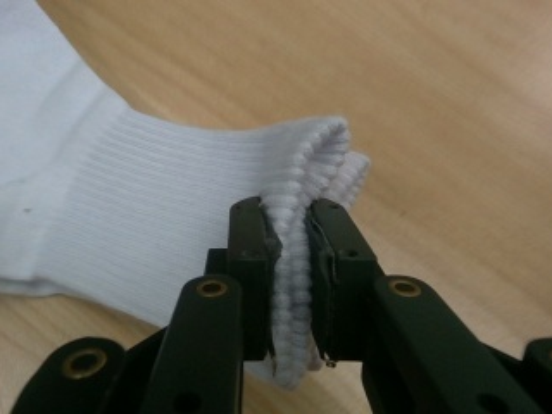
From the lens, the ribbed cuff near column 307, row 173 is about 0.118 m away.
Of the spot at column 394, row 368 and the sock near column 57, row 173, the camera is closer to the spot at column 394, row 368.
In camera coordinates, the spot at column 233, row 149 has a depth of 0.151 m.
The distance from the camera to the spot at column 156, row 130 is 0.158 m.
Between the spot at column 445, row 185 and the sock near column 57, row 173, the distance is 0.156 m.
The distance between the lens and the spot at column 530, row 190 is 0.151 m.
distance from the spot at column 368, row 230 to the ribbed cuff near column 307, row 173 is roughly 0.041 m
